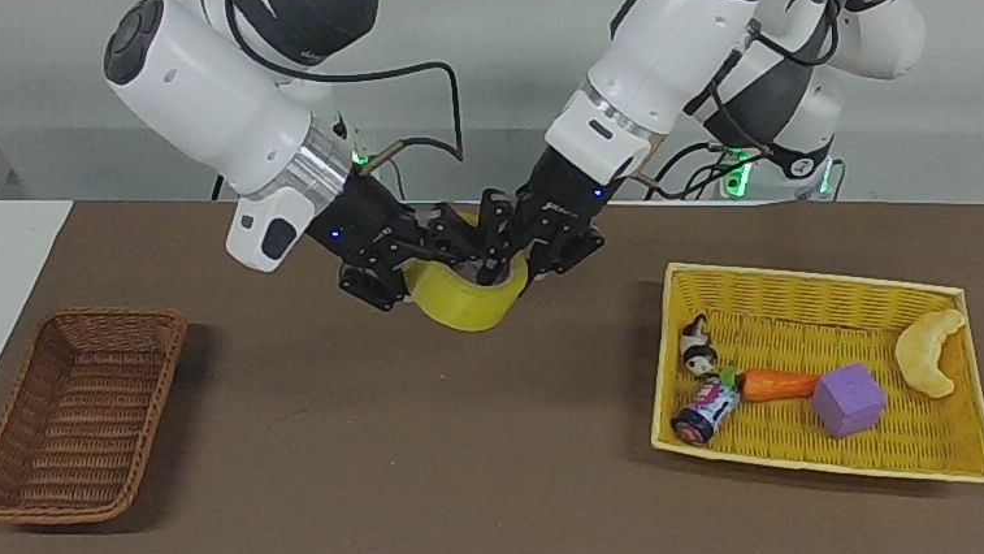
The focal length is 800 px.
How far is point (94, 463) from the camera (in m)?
0.960
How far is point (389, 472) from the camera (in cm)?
97.0
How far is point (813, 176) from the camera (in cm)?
133.1
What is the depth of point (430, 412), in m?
1.020
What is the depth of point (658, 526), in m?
0.934
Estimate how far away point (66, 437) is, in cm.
97.9
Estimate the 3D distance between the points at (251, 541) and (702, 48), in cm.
70.9
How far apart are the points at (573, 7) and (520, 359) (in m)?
0.943
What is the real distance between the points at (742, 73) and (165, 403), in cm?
75.3
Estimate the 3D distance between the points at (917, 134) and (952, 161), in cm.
15.1
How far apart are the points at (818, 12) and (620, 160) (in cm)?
25.4
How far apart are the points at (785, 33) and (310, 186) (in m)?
0.448
